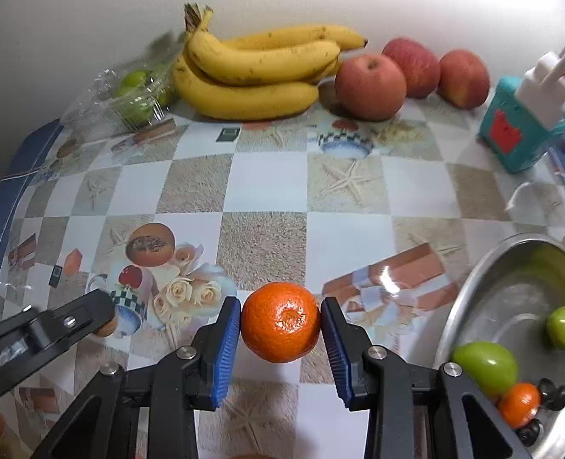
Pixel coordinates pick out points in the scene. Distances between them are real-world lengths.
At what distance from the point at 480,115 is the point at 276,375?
1.239 feet

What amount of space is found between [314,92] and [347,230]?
14.7 cm

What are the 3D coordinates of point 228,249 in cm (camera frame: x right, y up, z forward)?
(-4.1, -1.5, 19.4)

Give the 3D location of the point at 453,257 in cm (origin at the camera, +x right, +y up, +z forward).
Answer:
(13.4, -2.1, 17.2)

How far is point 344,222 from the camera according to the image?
0.633 ft

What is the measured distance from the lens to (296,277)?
0.18m

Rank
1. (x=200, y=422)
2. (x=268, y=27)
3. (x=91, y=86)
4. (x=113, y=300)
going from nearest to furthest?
(x=200, y=422) → (x=113, y=300) → (x=268, y=27) → (x=91, y=86)

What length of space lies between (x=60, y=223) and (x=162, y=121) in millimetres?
182

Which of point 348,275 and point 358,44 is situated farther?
point 358,44

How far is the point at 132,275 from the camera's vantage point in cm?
19.2

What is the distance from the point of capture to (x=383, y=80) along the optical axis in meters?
0.20

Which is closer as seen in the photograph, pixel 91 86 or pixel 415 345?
pixel 415 345

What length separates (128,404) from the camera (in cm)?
5.5

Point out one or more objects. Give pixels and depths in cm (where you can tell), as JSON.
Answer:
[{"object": "metal bowl", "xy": [491, 277], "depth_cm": 14.3}, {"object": "teal box", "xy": [512, 132]}]

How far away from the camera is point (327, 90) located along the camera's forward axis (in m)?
0.28

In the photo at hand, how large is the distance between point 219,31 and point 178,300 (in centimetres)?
34.3

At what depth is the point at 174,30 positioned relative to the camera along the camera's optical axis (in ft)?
0.91

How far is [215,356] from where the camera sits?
0.07m
